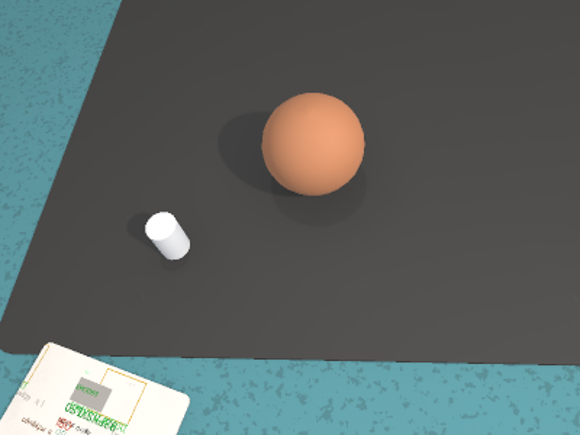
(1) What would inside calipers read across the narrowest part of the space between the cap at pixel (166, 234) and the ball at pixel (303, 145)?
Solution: Approximately 2.2 in
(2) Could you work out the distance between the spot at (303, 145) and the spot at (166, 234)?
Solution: Approximately 3.3 in
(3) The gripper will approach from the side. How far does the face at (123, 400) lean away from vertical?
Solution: Approximately 90°
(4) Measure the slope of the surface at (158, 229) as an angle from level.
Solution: Approximately 1°
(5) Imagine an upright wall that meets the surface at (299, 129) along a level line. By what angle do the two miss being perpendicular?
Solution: Approximately 24°
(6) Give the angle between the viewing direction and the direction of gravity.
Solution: Approximately 30°
